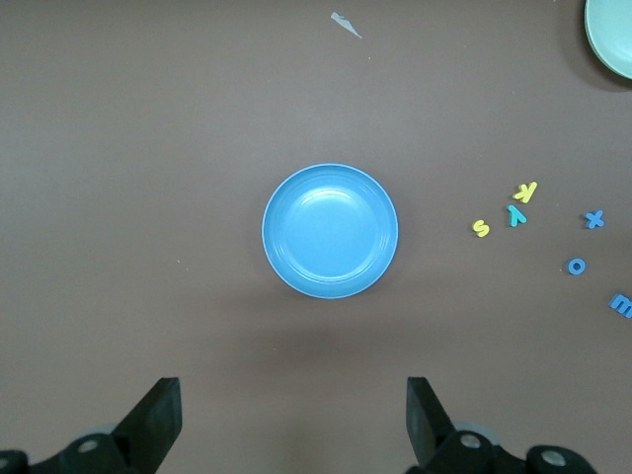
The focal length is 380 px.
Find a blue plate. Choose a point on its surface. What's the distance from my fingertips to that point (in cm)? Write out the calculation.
Where the fingertips would meet: pixel (295, 386), depth ≈ 16.4 cm
Blue plate: pixel (330, 217), depth ≈ 56.6 cm
Ahead = object depth - fingertip depth = 56.6 - 16.4 = 40.2 cm
Right of the fingertips ≈ 2.7 cm
Down from the fingertips ≈ -9.7 cm
Distance = √(ahead² + right² + down²) = √(40.2² + 2.7² + (-9.7)²) = 41.4 cm
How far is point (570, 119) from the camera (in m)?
0.55
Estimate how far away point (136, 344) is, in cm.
60.5
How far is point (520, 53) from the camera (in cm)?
54.1
